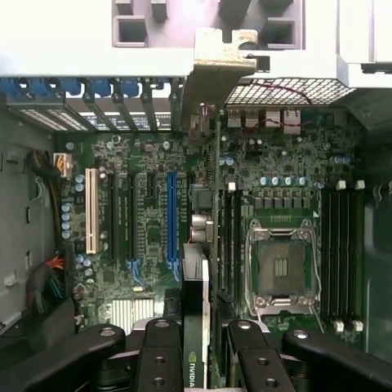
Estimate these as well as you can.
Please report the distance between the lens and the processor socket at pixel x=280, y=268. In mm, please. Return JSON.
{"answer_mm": 344}
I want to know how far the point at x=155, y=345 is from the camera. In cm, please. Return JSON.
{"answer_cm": 9.1}
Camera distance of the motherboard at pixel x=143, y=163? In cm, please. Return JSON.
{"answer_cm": 33.5}
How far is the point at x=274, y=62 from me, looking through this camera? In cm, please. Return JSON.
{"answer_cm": 19.2}
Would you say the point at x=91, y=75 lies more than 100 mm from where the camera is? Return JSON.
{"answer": true}
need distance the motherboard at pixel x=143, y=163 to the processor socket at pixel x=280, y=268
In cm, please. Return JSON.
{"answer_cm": 18.2}
